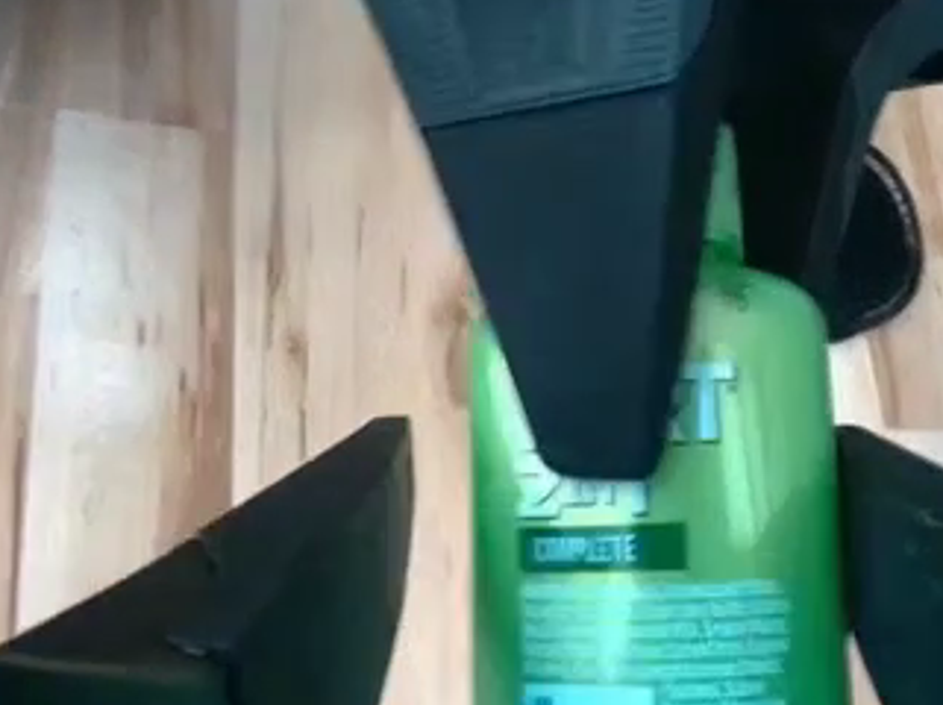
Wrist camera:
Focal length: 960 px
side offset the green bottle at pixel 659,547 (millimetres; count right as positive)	2
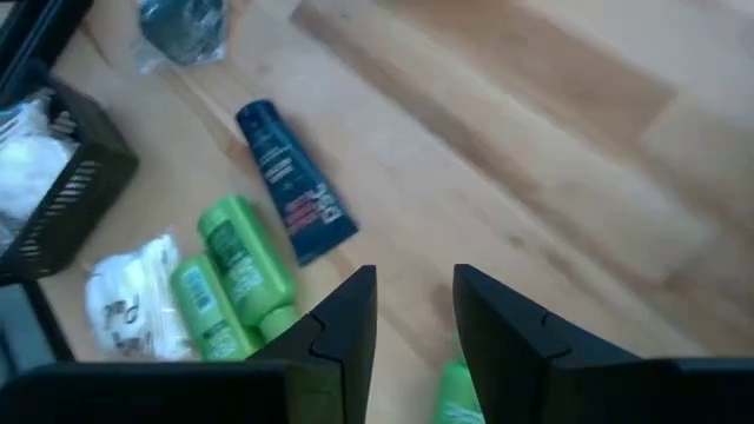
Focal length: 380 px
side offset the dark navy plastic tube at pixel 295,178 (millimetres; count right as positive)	-65
